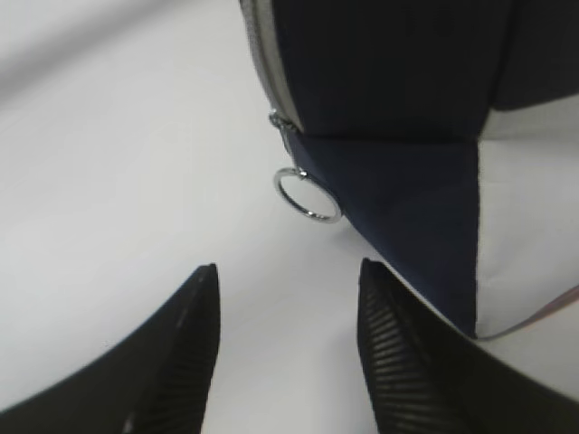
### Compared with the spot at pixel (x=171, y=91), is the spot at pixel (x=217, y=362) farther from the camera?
No

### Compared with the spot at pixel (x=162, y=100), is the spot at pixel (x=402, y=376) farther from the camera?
No

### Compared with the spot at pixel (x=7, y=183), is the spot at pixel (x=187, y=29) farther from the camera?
Yes

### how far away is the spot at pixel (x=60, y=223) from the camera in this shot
Around 291 mm

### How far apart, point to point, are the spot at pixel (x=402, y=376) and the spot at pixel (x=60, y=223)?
Around 271 mm

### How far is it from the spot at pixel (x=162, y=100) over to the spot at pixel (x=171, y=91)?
Around 11 mm

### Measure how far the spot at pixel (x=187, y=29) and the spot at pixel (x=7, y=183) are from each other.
Around 198 mm

